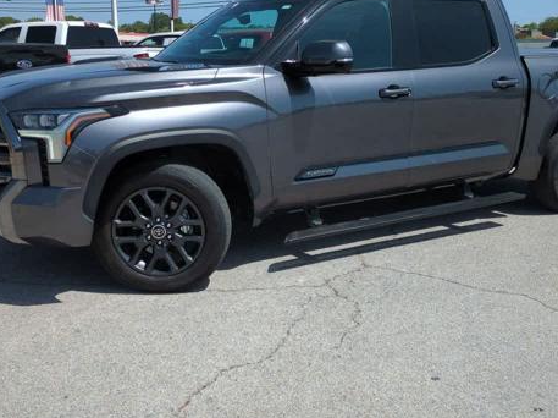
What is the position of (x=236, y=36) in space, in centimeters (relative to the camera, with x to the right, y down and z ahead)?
(-32, -129, 507)

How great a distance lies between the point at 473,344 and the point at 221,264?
6.57ft

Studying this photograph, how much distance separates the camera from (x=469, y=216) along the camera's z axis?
6.41 meters

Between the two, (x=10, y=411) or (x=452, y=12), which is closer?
(x=10, y=411)

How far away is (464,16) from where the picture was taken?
5.66 m

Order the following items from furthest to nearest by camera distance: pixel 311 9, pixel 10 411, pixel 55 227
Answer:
pixel 311 9 → pixel 55 227 → pixel 10 411

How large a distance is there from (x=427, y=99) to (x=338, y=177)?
988 mm

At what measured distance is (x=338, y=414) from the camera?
3.09 metres

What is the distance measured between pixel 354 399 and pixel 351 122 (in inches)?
88.5

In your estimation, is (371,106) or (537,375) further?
(371,106)

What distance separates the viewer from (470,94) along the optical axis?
544cm

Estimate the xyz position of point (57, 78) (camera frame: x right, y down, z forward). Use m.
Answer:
(-1.39, -0.82, 4.26)

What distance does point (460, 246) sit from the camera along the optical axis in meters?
5.52

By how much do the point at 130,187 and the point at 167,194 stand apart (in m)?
0.25

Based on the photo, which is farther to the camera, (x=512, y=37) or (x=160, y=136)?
(x=512, y=37)

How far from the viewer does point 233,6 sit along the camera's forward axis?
218 inches

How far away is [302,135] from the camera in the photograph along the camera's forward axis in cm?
470

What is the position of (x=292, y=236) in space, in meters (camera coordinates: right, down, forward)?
(0.09, 0.19, 4.73)

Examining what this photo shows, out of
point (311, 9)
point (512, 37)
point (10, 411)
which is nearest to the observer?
point (10, 411)

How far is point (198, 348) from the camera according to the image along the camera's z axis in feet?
12.2

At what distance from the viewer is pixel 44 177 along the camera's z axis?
4.07 m

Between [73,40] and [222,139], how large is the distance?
39.4 ft

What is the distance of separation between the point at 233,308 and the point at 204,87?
1418 millimetres
